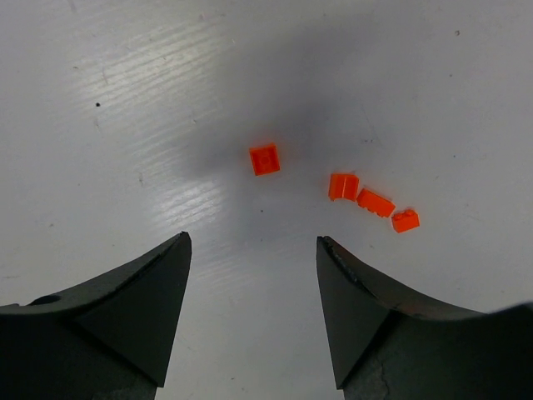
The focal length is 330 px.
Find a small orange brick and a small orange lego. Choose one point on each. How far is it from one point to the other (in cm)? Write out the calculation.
Small orange brick: pixel (369, 200), depth: about 21.6 cm
Small orange lego: pixel (265, 162), depth: about 19.9 cm
Offset across the image: about 7.3 cm
Depth offset = 21.6 - 19.9 = 1.7 cm
Distance = sqrt(offset across the image^2 + depth offset^2) = sqrt(7.3^2 + 1.7^2) = 7.5 cm
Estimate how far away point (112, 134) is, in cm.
19.1
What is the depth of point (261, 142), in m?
0.20
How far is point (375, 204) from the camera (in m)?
0.22
